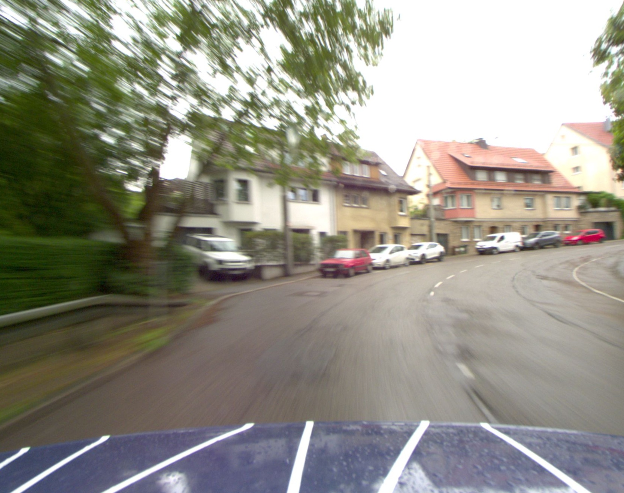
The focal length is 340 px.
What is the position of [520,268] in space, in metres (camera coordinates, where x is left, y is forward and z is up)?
(-11.01, 18.04, -1.16)

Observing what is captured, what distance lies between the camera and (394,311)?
28.1ft

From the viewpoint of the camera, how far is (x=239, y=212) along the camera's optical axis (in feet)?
66.2

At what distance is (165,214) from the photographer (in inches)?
736

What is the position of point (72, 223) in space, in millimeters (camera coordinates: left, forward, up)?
(9966, 14157, 936)

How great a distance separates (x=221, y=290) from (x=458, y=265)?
14975mm

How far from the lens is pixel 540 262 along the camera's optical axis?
66.2ft

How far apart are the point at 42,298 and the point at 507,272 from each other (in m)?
17.8

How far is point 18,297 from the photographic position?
660cm

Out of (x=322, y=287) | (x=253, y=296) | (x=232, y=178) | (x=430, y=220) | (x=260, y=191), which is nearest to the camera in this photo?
(x=253, y=296)

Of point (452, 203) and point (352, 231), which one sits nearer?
point (352, 231)

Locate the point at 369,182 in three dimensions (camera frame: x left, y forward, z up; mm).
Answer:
(-4512, 26777, 4995)

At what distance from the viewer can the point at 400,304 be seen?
946 centimetres

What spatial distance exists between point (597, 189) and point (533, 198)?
49.9 ft

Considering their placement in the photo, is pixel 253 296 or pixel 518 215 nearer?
pixel 253 296

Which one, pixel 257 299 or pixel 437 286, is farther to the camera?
pixel 437 286

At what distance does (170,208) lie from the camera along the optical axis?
1875 centimetres

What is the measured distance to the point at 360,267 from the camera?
17.5 metres

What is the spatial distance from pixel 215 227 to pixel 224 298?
9.37 meters

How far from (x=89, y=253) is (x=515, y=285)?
45.4 feet

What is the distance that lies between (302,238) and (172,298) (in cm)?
1008

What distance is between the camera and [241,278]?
15.0m

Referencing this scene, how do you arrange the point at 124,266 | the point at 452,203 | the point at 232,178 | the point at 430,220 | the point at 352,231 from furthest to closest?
1. the point at 452,203
2. the point at 430,220
3. the point at 352,231
4. the point at 232,178
5. the point at 124,266
